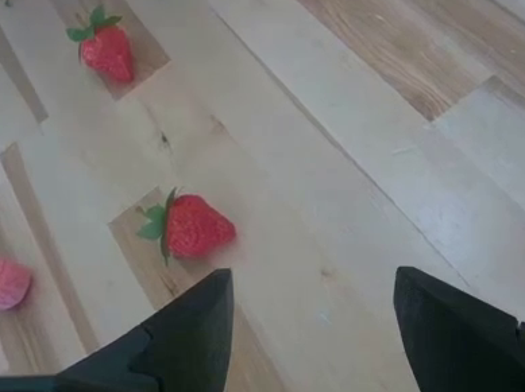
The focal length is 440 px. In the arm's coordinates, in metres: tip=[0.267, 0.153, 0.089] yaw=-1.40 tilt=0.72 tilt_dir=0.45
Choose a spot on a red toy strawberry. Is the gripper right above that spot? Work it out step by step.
Red toy strawberry: pixel (105, 50)
Where the gripper would land: (350, 319)
Offset right in the image ≈ -0.144 m
Offset up in the image ≈ 0.166 m
Image right, in the arm's axes = (cos(yaw), sin(yaw)) = (cos(-1.40), sin(-1.40)) = (0.170, -0.985)
Image up, in the arm's axes = (-sin(yaw), cos(yaw)) = (0.985, 0.170)
Move = offset right × image right + offset up × image up = -0.144 × (0.170, -0.985) + 0.166 × (0.985, 0.170) = (0.139, 0.170) m
New position = tip + move = (0.267, 0.153) + (0.139, 0.170) = (0.406, 0.323) m
Length of the move = √(0.139² + 0.170²) = 0.220 m
Lined up (within 0.02 m)? 0.220 ≥ 0.02, so no
